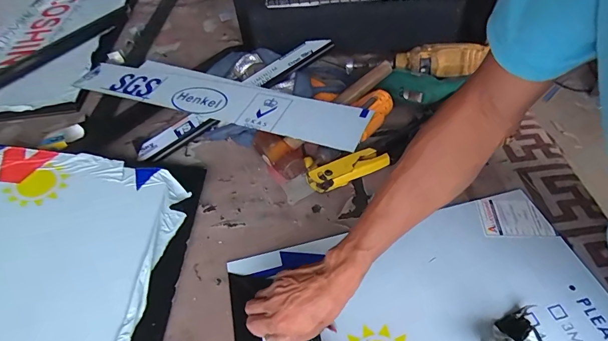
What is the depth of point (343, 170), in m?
0.586
